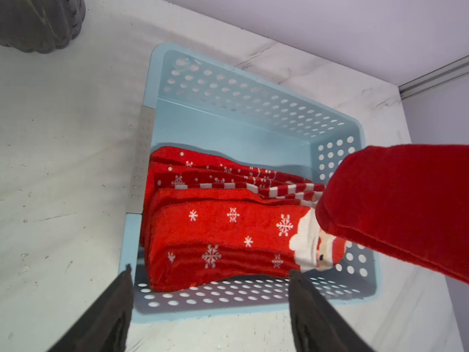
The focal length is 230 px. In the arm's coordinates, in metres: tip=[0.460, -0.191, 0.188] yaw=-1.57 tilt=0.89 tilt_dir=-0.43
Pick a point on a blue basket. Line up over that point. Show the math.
Blue basket: at (213, 110)
Where the gripper would land: (153, 260)
Offset right in the image ~ 0.072 m
Offset up in the image ~ 0.165 m
Image right, in the arm's axes = (cos(yaw), sin(yaw)) = (cos(-1.57), sin(-1.57)) = (0.001, -1.000)
Image up, in the arm's axes = (-sin(yaw), cos(yaw)) = (1.000, 0.001)
Move = offset right * image right + offset up * image up = 0.072 * (0.001, -1.000) + 0.165 * (1.000, 0.001) = (0.165, -0.072) m
New position = tip + move = (0.460, -0.191) + (0.165, -0.072) = (0.625, -0.263) m
Distance to move = sqrt(0.165**2 + (-0.072)**2) = 0.180 m
Lined up already (within 0.02 m)? 0.180 >= 0.02, so no
